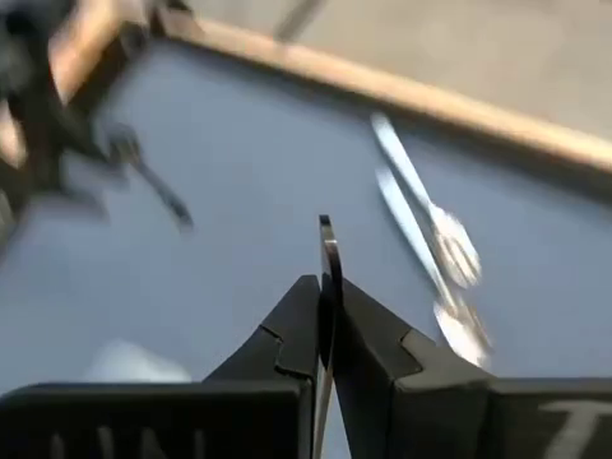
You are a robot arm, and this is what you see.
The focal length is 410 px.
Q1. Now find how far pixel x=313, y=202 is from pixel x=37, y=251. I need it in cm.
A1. 35.4 centimetres

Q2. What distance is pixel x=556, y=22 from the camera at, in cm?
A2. 134.4 centimetres

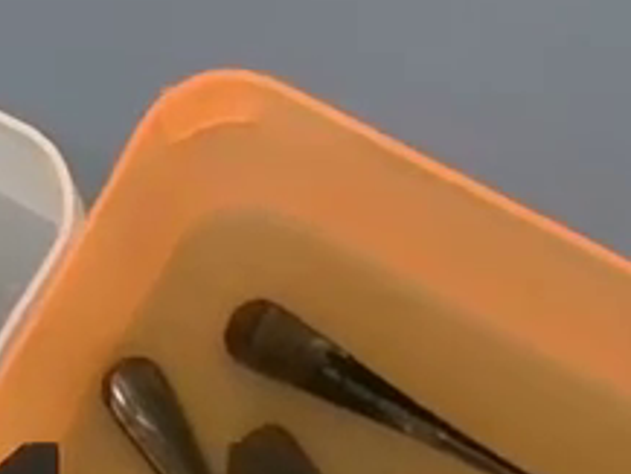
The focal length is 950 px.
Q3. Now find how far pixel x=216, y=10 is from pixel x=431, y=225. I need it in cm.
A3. 9.6 centimetres

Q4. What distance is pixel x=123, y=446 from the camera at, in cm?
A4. 23.1 centimetres

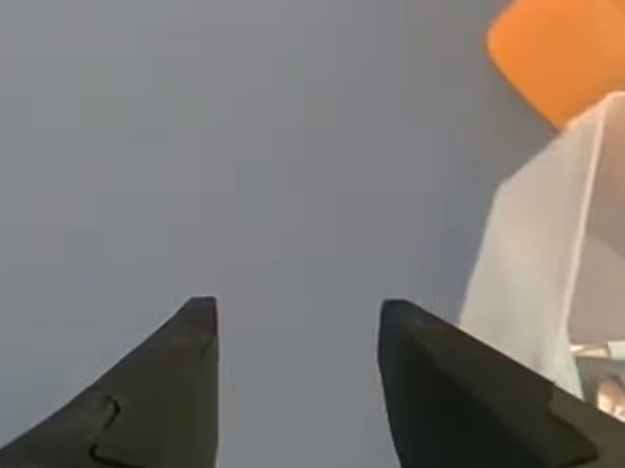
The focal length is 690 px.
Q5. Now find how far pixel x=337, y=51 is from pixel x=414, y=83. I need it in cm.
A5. 4.0 centimetres

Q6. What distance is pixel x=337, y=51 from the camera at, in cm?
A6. 31.0 centimetres

